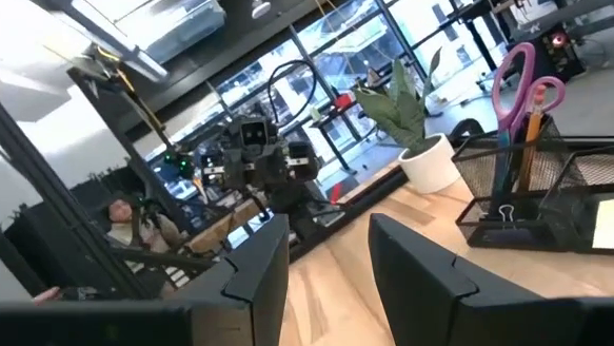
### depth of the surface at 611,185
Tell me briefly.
In this image, the depth of the surface at 611,185 is roughly 368 mm.

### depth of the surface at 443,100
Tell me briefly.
In this image, the depth of the surface at 443,100 is roughly 4779 mm.

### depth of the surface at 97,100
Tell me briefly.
In this image, the depth of the surface at 97,100 is roughly 2337 mm.

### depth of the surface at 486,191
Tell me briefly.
In this image, the depth of the surface at 486,191 is roughly 422 mm.

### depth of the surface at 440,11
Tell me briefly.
In this image, the depth of the surface at 440,11 is roughly 4679 mm.

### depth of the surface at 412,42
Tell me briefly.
In this image, the depth of the surface at 412,42 is roughly 4761 mm.

